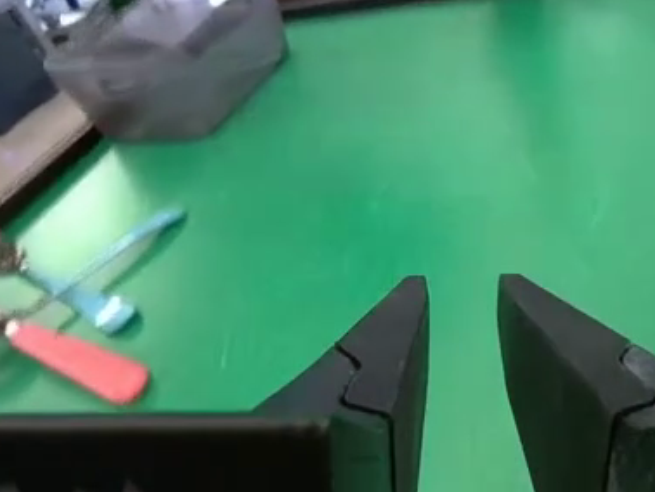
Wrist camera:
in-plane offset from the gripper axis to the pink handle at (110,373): Left by 0.16 metres, down by 0.12 metres.
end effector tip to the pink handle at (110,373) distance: 0.24 metres.
